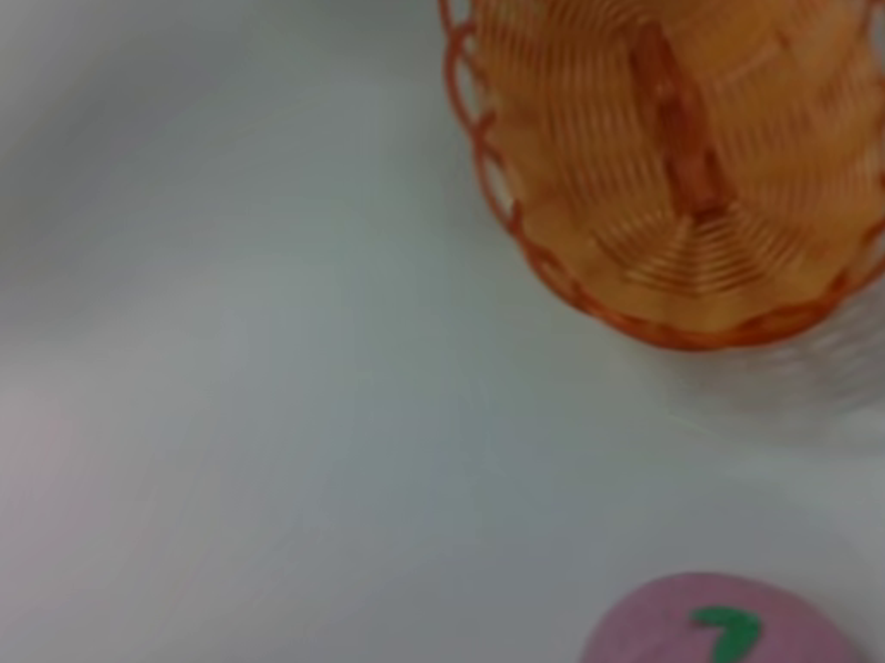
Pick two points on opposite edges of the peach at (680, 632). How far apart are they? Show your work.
Actual size ≈ 6.1 cm
Opposite edges: (594, 632), (841, 632)
Size in pixels = 841 - 594 = 247 px
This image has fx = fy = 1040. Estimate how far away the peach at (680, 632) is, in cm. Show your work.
Distance = focal length · actual size / size in pixels = 1040 · 6.1 / 247 = 25.7 cm
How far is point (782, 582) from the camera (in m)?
0.266
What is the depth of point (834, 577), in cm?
26.4
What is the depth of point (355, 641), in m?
0.278
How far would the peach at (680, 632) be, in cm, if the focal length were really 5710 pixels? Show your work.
Distance = focal length · actual size / size in pixels = 5710 · 6.1 / 247 = 141.0 cm
